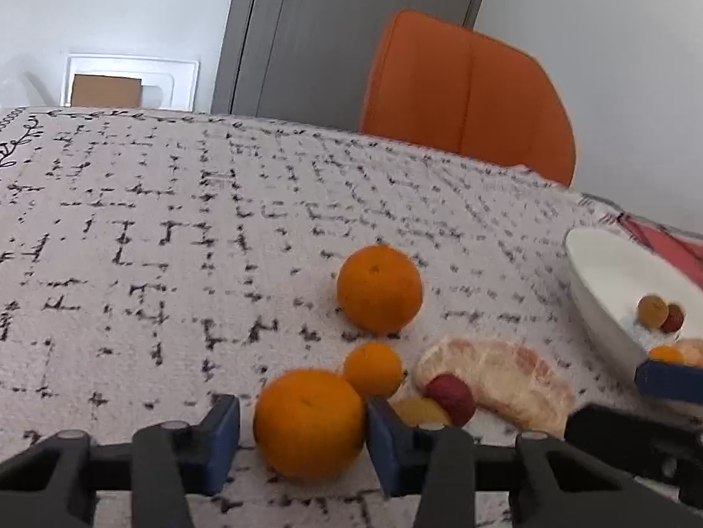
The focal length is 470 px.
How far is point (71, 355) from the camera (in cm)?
16.9
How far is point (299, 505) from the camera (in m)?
0.149
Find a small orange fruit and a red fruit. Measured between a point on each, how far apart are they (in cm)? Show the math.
Small orange fruit: pixel (377, 281), depth ≈ 21.4 cm
Red fruit: pixel (448, 390), depth ≈ 17.9 cm
Gap in the image plane ≈ 5.0 cm
Depth gap = 21.4 - 17.9 = 3.5 cm
Distance = sqrt(gap in the image plane^2 + depth gap^2) = sqrt(5.0^2 + 3.5^2) = 6.1 cm
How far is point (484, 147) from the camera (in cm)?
80.2
